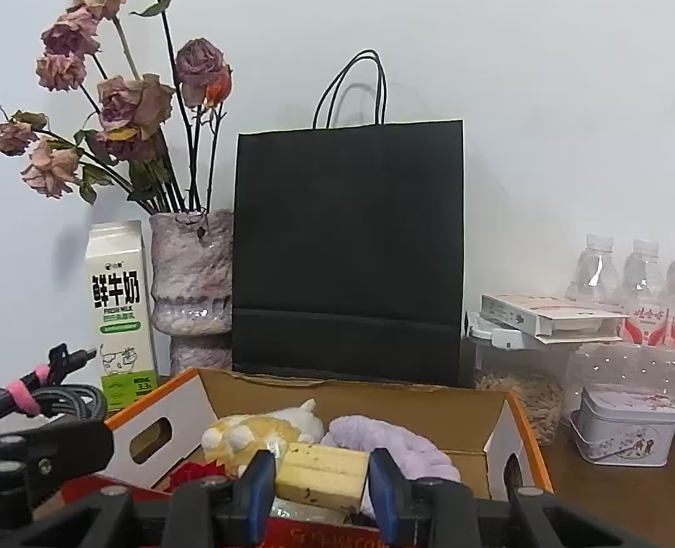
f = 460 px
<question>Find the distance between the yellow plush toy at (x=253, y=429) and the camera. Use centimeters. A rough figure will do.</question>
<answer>32 cm, roughly.</answer>
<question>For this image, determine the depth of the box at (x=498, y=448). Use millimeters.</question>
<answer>379 mm or so.</answer>
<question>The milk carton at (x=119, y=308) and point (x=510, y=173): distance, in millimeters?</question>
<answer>My estimate is 497 mm.</answer>
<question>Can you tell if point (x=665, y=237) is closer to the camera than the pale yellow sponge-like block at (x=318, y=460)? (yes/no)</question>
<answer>no</answer>
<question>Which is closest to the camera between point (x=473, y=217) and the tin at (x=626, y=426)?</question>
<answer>The tin at (x=626, y=426) is in front.</answer>
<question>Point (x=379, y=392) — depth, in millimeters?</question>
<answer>433 mm from the camera.</answer>
